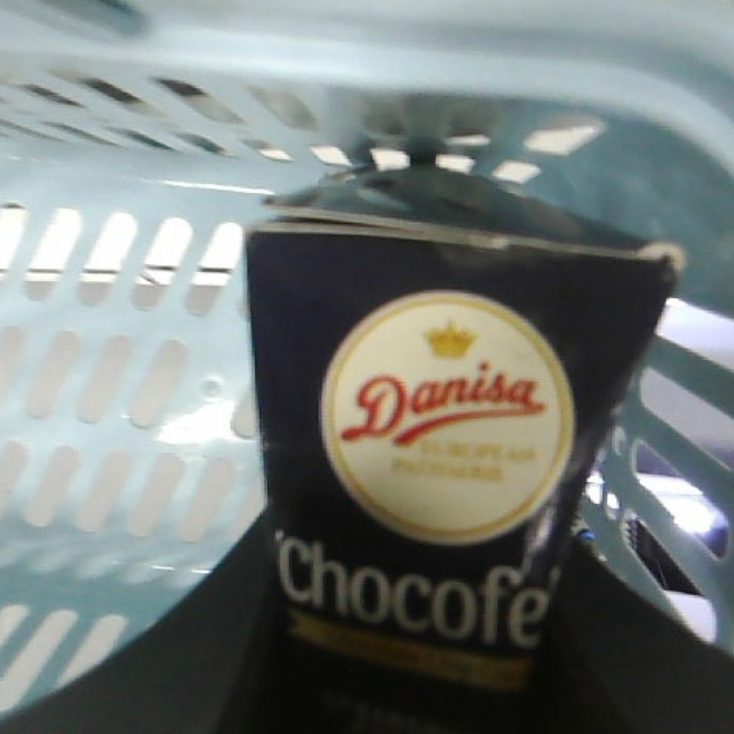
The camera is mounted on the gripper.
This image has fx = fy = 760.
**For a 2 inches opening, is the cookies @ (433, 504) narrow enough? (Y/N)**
Y

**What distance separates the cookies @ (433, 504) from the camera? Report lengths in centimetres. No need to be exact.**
It's 7 centimetres away.

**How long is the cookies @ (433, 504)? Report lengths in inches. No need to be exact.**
It measures roughly 2 inches.

